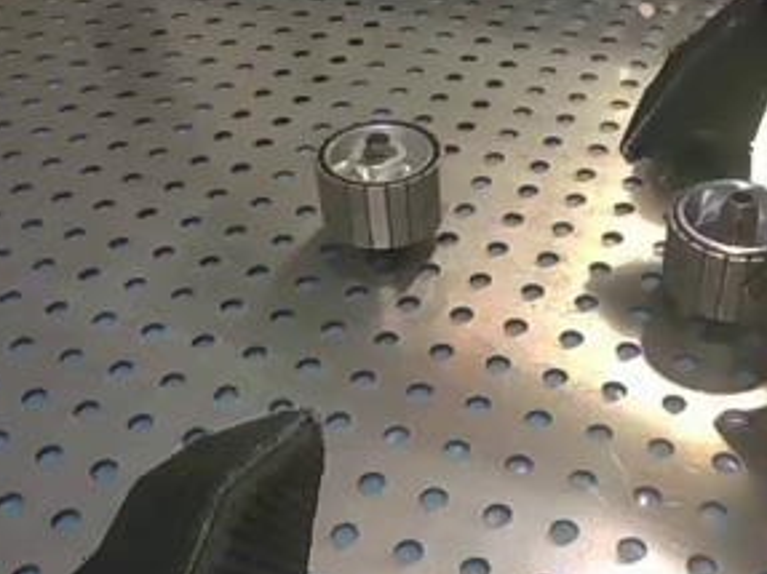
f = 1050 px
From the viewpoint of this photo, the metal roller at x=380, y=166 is 28cm away.
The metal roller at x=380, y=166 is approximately 3cm in width.
